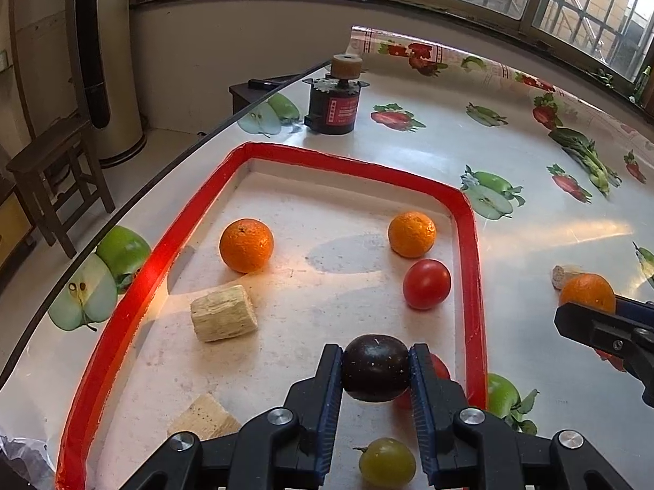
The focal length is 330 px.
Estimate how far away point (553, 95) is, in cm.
53.2
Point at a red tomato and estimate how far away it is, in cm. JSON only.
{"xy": [427, 283], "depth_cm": 20.5}
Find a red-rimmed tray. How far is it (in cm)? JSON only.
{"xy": [469, 261], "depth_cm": 23.5}
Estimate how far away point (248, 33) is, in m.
1.156
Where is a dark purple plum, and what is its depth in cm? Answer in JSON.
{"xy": [375, 368], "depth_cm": 11.2}
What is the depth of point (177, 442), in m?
0.061
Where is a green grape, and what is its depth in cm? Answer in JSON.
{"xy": [387, 462], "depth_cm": 13.4}
